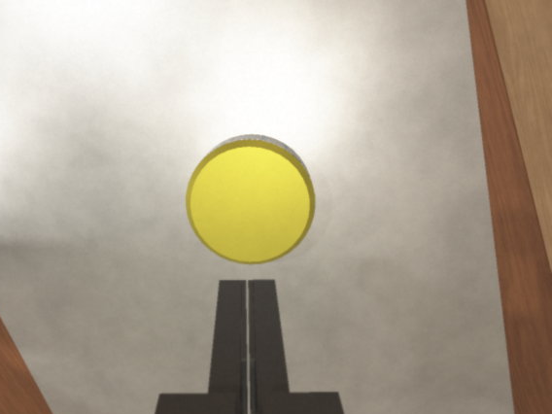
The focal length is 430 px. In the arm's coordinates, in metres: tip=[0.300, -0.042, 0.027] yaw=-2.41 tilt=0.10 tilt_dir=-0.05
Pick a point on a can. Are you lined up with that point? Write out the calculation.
Can: pixel (251, 199)
Where the gripper would land: (259, 206)
Gap right in the image ≈ -0.005 m
Gap up in the image ≈ 0.005 m
Image right, in the arm's axes = (cos(yaw), sin(yaw)) = (cos(-2.41), sin(-2.41)) = (-0.744, -0.668)
Image up, in the arm's axes = (-sin(yaw), cos(yaw)) = (0.668, -0.744)
Move = gap right × image right + gap up × image up = -0.005 × (-0.744, -0.668) + 0.005 × (0.668, -0.744) = (0.007, 0.000) m
Target = tip + move = (0.300, -0.042) + (0.007, 0.000) = (0.307, -0.042) m
Length of the move = √(0.007² + 0.000²) = 0.007 m
Lined up (within 0.02 m)? 0.007 < 0.02, so yes
